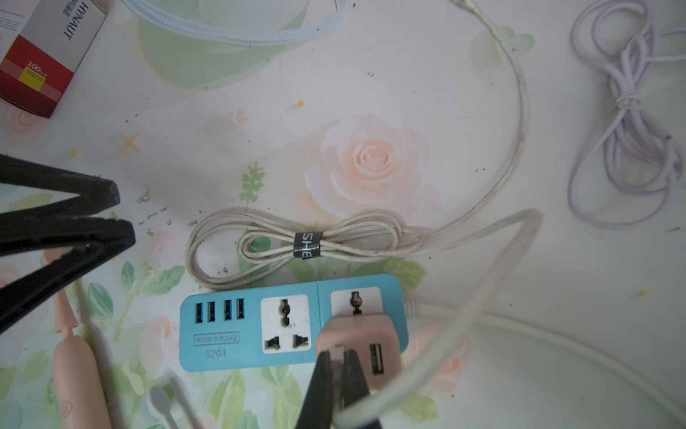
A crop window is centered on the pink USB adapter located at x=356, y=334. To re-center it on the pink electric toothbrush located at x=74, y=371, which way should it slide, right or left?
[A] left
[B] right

[A] left

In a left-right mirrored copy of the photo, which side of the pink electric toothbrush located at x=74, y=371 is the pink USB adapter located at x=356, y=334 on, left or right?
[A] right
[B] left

[B] left

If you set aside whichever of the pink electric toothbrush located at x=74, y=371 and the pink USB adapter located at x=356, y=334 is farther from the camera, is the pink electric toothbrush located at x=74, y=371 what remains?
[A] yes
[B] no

[B] no

